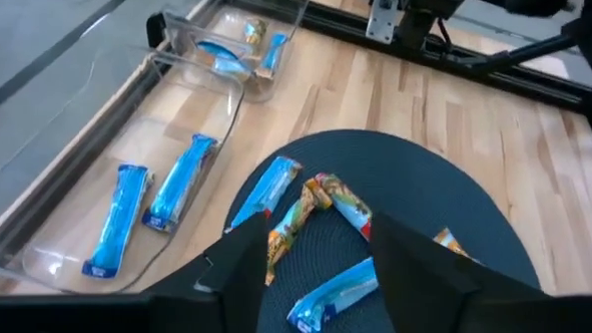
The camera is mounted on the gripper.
Depth of the surface at (134, 75) from the viewer?
=> 45.6 cm
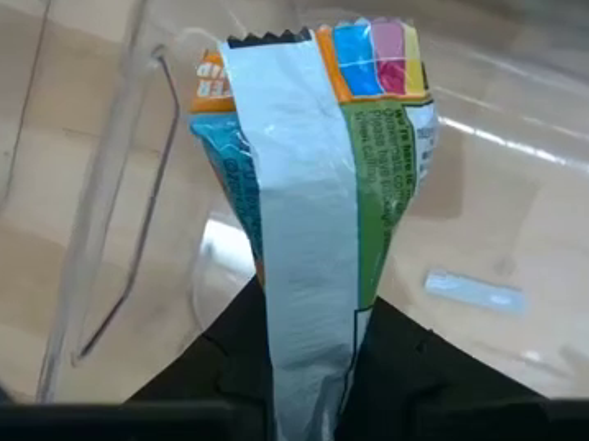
Depth of the surface at (174, 386) from the viewer?
=> 6.1 cm
